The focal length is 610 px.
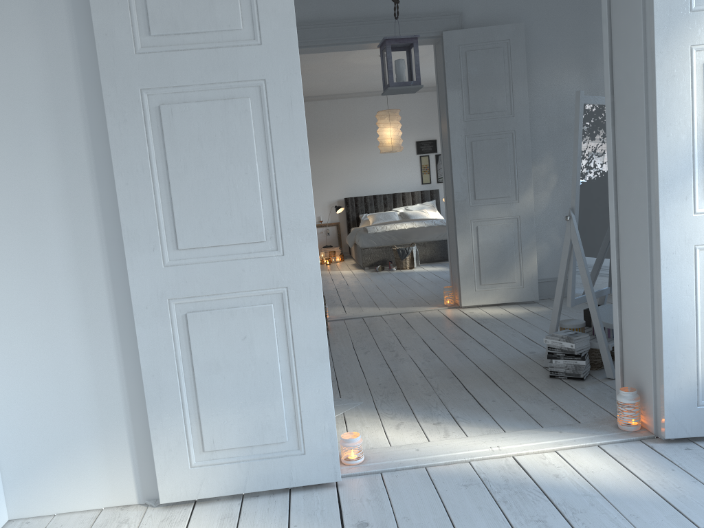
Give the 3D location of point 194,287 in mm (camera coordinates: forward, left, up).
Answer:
(2139, 551, -44)

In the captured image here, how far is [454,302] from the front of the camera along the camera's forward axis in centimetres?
561

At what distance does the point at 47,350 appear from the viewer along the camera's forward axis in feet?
7.20

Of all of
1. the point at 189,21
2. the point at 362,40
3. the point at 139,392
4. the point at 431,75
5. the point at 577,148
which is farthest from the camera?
the point at 431,75

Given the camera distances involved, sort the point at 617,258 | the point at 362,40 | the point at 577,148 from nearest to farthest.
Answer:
the point at 617,258, the point at 577,148, the point at 362,40

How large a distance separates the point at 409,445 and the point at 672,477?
38.5 inches

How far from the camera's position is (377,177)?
10792 millimetres

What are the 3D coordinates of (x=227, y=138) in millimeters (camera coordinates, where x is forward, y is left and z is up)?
(2086, 425, 468)

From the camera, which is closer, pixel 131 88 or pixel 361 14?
pixel 131 88

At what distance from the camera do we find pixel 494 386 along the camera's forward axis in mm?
3245

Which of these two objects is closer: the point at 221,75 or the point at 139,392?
the point at 221,75

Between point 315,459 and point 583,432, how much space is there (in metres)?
1.12

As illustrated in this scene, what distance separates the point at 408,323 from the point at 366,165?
6238 mm

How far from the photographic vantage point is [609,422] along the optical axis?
2.61 metres

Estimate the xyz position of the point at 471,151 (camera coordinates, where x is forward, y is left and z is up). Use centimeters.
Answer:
(518, -102, 105)

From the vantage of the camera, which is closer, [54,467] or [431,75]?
[54,467]

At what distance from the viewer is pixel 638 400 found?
248 centimetres

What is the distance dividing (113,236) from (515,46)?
13.2ft

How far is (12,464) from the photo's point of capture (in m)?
2.23

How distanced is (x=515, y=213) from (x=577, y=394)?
2490 mm

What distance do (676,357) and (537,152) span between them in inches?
131

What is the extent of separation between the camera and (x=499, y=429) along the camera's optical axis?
8.75ft

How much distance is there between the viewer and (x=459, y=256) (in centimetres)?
530
